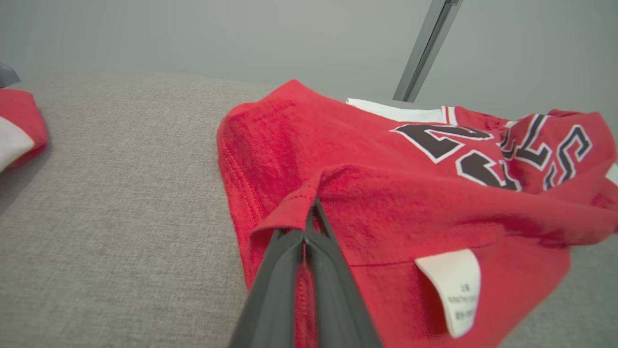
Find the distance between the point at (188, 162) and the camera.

About 16.9 centimeters.

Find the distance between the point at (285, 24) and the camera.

About 46.9 centimeters.

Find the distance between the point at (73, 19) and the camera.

About 43.6 centimeters.

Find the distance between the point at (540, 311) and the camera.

About 12.1 centimeters.

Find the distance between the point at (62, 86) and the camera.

About 24.1 centimeters.

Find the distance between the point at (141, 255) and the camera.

About 11.8 centimeters.

